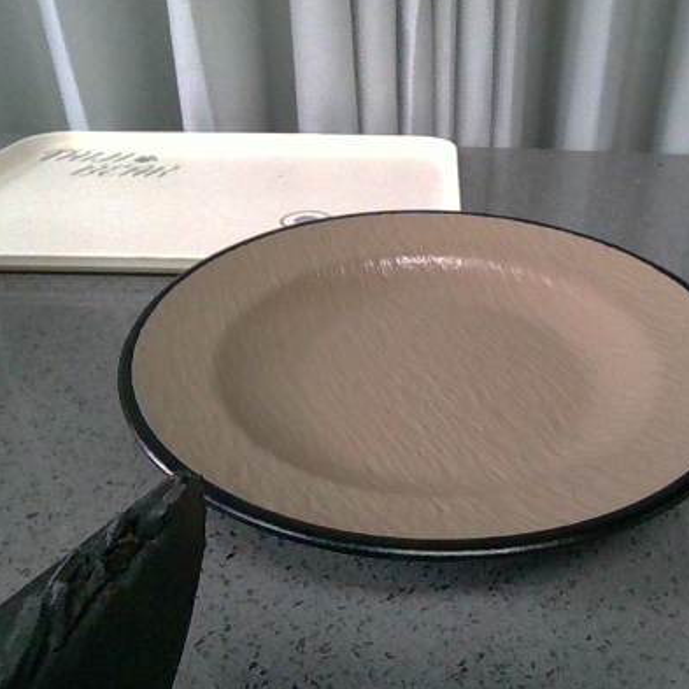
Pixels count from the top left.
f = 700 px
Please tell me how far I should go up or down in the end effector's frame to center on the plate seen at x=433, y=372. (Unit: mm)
down 89
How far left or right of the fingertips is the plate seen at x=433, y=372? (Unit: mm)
left 1
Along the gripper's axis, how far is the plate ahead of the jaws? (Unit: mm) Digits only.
171
